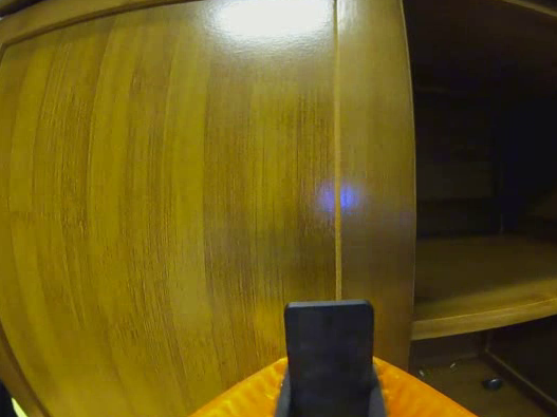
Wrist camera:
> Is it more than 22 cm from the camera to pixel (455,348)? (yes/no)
yes
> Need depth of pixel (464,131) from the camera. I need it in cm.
41.0 cm
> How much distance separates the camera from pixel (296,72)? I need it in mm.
129 mm
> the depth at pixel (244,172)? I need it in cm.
13.2 cm
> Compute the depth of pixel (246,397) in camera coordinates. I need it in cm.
10.3 cm
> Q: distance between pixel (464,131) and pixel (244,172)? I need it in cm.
40.3 cm
